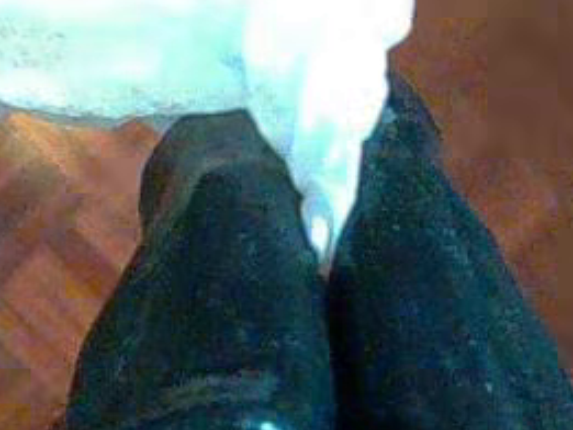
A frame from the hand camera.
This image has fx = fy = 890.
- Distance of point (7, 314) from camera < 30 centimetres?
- No.
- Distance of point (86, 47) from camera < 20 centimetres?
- Yes.
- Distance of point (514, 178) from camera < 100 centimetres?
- Yes.
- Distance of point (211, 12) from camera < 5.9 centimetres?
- No.
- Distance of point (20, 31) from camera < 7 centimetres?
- No.
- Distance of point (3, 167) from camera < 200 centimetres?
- Yes.
